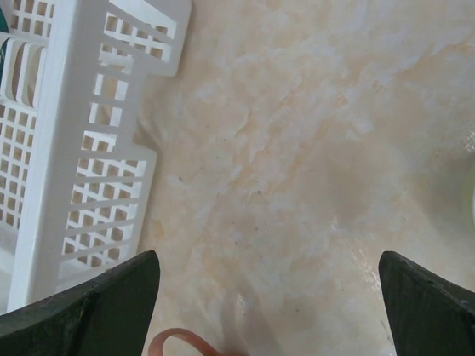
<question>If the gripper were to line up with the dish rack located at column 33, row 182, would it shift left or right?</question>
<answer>left</answer>
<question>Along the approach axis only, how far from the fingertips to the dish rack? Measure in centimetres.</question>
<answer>7 cm</answer>
